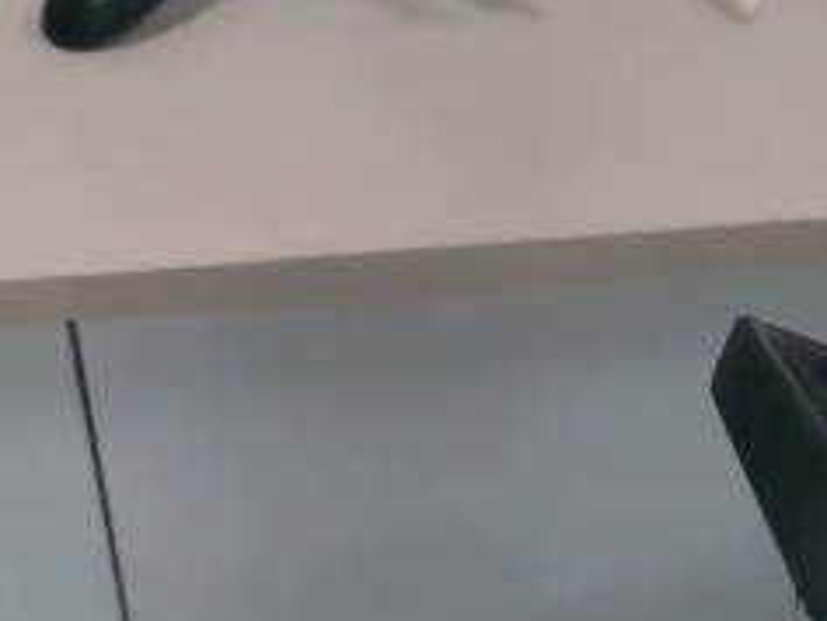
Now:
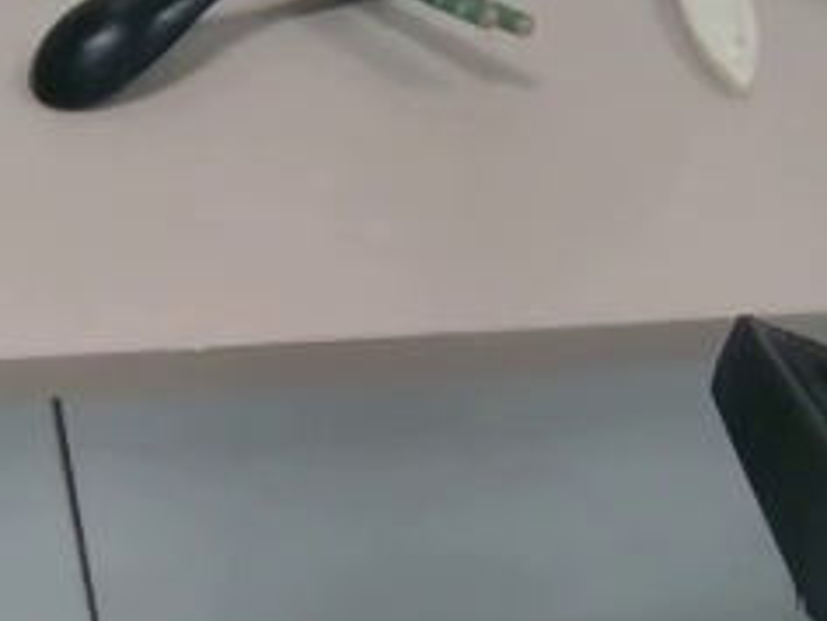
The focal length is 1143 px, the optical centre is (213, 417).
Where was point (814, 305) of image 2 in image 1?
[824, 211]
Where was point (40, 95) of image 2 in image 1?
[51, 37]
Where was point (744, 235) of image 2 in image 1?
[755, 147]
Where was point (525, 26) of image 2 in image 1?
out of view
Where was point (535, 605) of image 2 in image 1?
[557, 546]
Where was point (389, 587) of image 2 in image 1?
[409, 528]
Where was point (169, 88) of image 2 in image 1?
[179, 27]
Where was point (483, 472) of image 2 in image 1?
[499, 401]
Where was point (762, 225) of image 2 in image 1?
[772, 137]
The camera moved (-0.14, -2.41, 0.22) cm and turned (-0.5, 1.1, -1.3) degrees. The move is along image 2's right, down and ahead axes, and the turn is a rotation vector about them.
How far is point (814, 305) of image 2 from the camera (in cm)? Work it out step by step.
Same point in image 1: (824, 211)
Lens distortion: too large to triangulate
Estimated depth ≈ 30.0 cm
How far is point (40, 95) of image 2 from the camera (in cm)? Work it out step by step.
Same point in image 1: (51, 37)
Lens distortion: small
Without the rotation = (51, 37) rotated by (0.5, -1.1, 1.3) degrees = (37, 21)
Disparity in y = 21 - 95 = -74 px
Pixels from centre = 21 - 417 = -396 px
Depth = (focal length * move down - pixels from centre * move ahead) / disparity = (1143 * (-2.41) - (-396) * 0.22) / (-74) = (-2754.63 - (-87.12)) / (-74) = -2667.51 / (-74) = 36.0 cm
